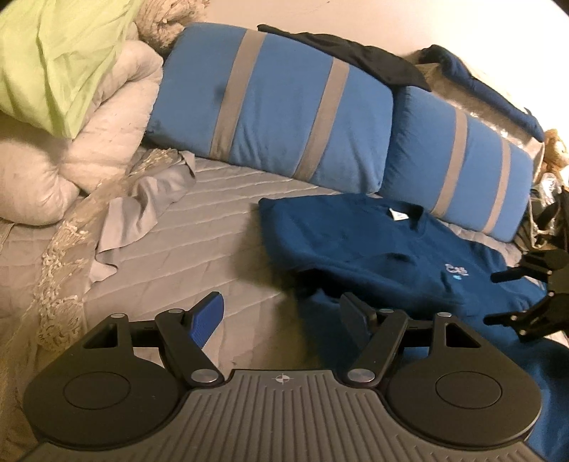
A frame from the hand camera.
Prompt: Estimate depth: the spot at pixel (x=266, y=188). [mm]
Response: approx. 548 millimeters

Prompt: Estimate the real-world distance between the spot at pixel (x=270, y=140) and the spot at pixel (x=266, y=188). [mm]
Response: approx. 108 millimeters

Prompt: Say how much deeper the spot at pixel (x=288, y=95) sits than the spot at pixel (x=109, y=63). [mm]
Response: approx. 278 millimeters

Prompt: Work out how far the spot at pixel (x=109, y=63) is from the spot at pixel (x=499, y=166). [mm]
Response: approx. 947 millimeters

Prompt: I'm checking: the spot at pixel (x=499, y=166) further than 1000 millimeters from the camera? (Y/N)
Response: N

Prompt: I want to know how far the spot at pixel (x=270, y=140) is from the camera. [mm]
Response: approx. 545 millimeters

